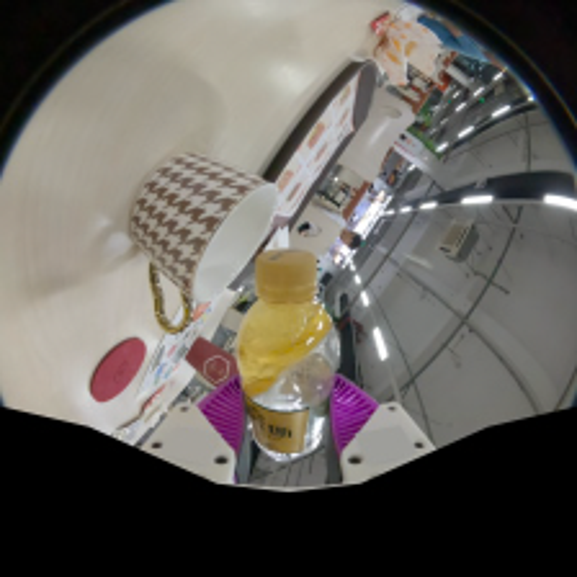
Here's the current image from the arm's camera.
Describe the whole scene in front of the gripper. A gripper with purple finger pads holds a clear bottle with an orange-yellow cap and yellowish liquid inside. Beside it, a brown and white patterned cup with a gold handle and a flat red disc are on a pale surface. The background shows a cluttered indoor space with bright strip lights on the ceiling.
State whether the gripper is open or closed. The gripper is closed around a bottle.
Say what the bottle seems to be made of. The bottle seems to be made of clear plastic.
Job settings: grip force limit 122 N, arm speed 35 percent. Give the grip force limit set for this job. 122 N
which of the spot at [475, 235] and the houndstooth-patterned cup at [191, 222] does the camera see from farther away spot at [475, 235]
